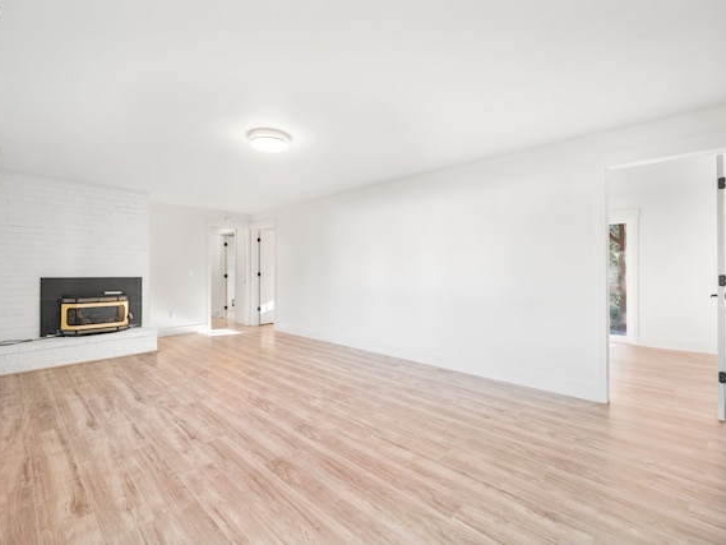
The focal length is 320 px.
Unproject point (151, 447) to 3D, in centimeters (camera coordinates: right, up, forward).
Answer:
(-147, -121, 219)

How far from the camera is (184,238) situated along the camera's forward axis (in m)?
6.28

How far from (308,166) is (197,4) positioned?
250 centimetres

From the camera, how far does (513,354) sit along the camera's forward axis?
3.66m

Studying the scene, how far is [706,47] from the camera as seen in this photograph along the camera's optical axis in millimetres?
1950

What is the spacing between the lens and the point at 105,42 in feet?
5.73

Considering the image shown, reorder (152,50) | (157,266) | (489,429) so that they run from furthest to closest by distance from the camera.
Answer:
(157,266)
(489,429)
(152,50)

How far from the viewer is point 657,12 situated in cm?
167

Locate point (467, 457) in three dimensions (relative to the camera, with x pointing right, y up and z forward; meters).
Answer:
(0.69, -1.22, 2.17)

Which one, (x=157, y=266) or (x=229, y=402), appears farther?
(x=157, y=266)

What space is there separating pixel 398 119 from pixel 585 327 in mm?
2628

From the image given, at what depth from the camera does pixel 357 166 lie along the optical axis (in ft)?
13.3

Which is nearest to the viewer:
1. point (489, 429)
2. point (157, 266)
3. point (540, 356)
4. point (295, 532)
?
point (295, 532)

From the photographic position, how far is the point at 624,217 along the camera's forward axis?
5.54 m

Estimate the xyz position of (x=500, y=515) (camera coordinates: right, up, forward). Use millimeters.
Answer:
(690, -1222, 1663)

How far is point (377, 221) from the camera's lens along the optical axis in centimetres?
499

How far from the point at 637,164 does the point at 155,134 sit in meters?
4.42

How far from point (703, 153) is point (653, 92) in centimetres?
81

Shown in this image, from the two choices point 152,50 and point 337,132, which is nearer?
point 152,50

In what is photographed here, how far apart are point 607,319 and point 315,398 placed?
9.28ft

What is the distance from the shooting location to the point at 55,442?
2.23m

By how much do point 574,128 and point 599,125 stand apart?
0.62 feet

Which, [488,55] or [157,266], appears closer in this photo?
[488,55]
